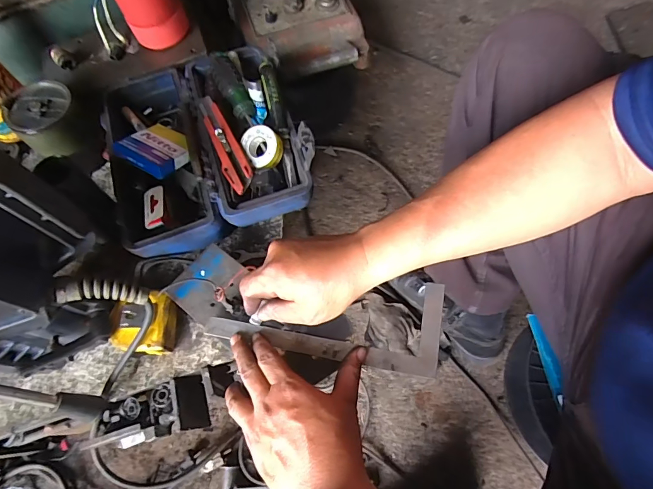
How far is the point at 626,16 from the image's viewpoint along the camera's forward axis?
3.157ft

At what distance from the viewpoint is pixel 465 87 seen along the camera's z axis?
449 mm

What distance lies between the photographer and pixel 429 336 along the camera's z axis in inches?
15.70

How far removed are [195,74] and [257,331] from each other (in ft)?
1.29

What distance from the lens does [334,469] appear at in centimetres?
28.9

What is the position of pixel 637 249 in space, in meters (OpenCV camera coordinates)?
(0.296, 0.005, 0.367)

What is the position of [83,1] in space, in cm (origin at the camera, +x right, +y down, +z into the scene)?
(-37.4, -37.5, 59.6)

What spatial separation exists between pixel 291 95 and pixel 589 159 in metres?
0.66

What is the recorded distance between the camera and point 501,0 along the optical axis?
41.85 inches

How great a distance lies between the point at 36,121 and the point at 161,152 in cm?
16.1

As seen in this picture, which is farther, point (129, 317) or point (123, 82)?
point (123, 82)

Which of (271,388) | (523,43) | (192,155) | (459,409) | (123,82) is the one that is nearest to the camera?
(271,388)

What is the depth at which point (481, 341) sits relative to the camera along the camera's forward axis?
64.4cm

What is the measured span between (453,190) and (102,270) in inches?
18.26

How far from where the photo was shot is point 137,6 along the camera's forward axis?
20.15 inches

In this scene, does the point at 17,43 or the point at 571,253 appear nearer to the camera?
the point at 571,253

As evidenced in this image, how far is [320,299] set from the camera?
1.085ft

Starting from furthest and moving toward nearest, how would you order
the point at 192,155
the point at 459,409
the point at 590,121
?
the point at 459,409
the point at 192,155
the point at 590,121

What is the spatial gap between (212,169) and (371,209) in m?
0.46

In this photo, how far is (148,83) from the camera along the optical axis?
1.868 feet

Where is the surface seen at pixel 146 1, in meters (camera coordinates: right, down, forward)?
(-0.236, -0.319, 0.508)

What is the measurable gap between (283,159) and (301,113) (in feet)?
1.40
